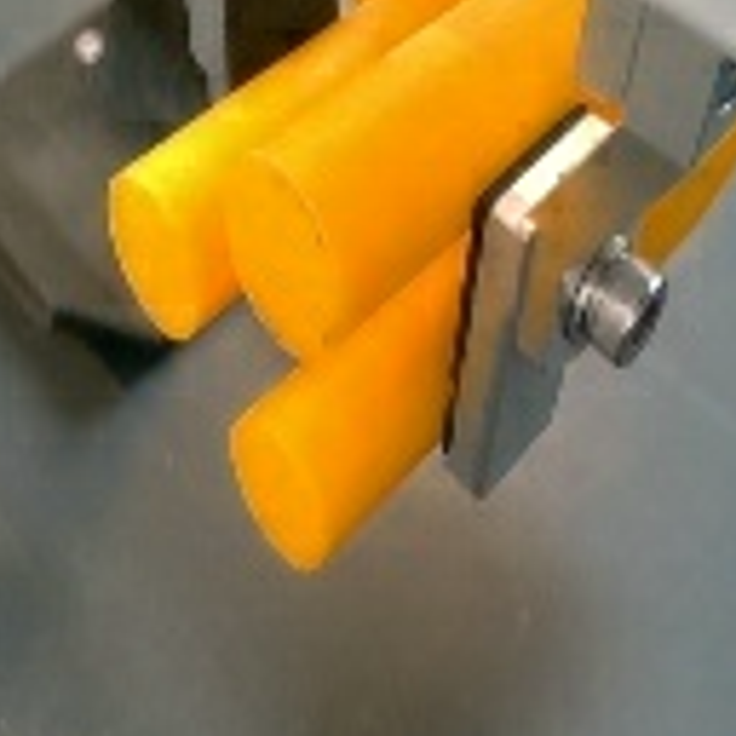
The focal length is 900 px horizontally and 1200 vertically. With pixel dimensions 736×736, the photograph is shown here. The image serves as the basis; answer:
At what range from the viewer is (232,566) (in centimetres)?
23.1

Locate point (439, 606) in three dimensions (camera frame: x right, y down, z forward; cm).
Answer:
(1.8, 4.5, 22.6)

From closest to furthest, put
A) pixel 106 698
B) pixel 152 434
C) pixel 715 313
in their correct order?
pixel 106 698, pixel 152 434, pixel 715 313

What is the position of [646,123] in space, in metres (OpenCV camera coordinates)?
(0.031, -0.020, 0.104)

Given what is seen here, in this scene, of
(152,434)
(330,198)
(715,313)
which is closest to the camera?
(330,198)

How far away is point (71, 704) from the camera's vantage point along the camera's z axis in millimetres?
212

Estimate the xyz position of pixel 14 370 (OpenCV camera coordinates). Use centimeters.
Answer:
(-10.6, 0.1, 26.6)

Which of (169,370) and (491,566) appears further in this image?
(169,370)

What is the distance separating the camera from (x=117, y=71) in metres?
0.325

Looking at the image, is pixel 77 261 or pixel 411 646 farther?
pixel 77 261

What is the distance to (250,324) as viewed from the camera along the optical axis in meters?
0.274

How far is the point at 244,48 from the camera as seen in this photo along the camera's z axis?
14.5 centimetres

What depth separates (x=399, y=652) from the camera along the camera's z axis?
219 mm

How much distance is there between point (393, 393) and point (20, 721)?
0.456 feet

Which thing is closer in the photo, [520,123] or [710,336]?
[520,123]

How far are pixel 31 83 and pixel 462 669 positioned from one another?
0.221 m

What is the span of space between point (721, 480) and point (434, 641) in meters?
0.086

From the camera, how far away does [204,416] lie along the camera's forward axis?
256 mm

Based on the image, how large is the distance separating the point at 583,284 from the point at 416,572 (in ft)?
0.434

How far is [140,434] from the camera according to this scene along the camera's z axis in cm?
25.3

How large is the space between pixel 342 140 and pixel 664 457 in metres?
0.168

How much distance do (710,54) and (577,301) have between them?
0.024 metres

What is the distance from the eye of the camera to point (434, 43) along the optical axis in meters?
0.121
